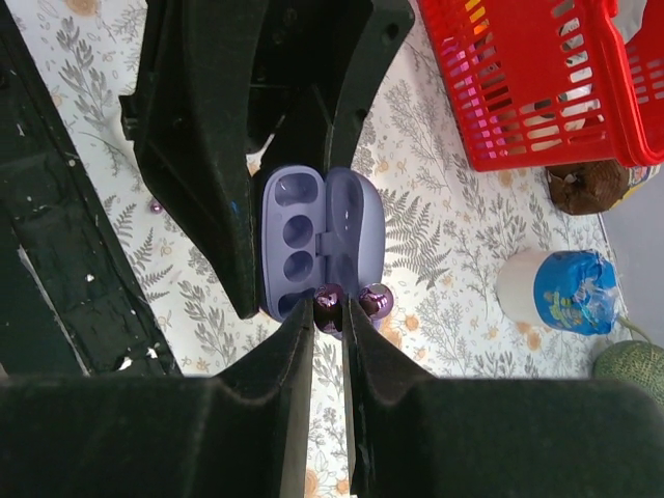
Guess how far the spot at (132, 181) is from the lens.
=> approximately 41.1 cm
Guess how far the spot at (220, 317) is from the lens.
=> approximately 44.5 cm
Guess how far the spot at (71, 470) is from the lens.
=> approximately 2.9 cm
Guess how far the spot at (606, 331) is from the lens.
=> approximately 49.8 cm
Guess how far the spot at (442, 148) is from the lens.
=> approximately 57.1 cm
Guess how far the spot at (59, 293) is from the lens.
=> approximately 38.6 cm
